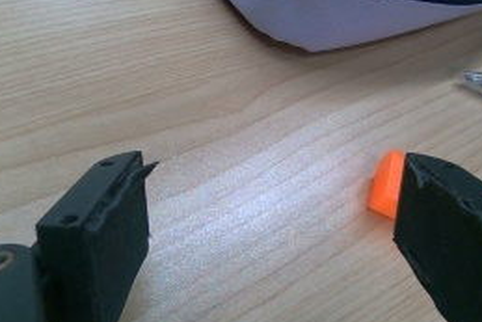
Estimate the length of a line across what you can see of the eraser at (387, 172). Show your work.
Real span ≈ 2.5 cm
Edge pixels: (381, 213), (391, 148)
Span in pixels = √((391 - 381)² + (213 - 148)²) = 66 px
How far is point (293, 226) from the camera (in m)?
0.140
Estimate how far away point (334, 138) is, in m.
0.163
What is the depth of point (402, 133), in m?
0.174
